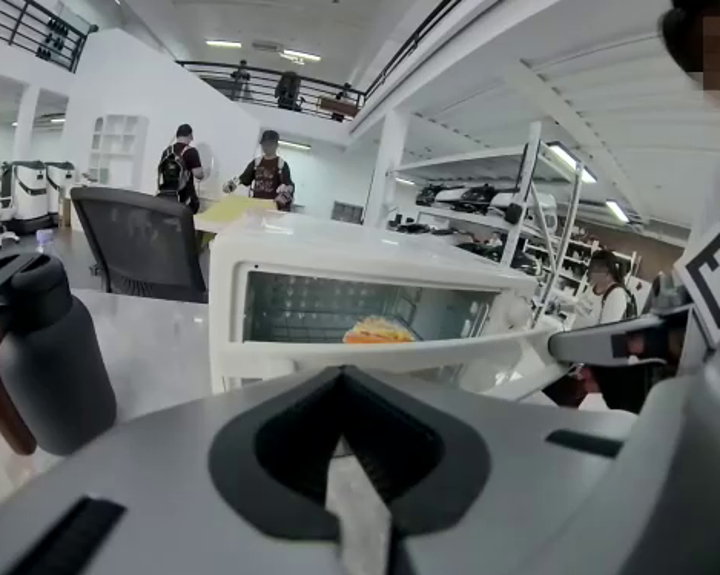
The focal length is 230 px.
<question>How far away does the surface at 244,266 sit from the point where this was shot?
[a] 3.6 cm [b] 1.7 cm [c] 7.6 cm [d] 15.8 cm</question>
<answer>[d]</answer>
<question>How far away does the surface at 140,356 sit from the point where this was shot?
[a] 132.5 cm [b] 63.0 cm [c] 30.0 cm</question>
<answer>[c]</answer>
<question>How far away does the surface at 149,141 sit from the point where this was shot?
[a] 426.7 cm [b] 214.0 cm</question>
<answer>[b]</answer>
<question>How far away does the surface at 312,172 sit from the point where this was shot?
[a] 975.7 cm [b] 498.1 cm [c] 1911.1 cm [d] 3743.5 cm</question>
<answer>[b]</answer>
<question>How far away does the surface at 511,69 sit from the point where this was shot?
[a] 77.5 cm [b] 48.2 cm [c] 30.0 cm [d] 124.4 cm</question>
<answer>[d]</answer>
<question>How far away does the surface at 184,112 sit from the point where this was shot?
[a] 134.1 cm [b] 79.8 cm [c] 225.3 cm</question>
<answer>[c]</answer>
